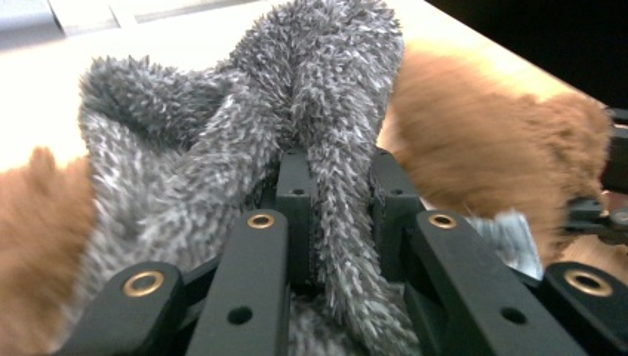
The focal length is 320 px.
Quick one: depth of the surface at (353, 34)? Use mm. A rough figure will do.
112 millimetres

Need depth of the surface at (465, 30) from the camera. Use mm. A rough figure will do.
462 millimetres

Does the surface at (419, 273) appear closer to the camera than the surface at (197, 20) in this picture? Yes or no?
yes

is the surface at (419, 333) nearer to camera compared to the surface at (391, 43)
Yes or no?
yes

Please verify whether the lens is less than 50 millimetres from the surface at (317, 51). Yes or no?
no

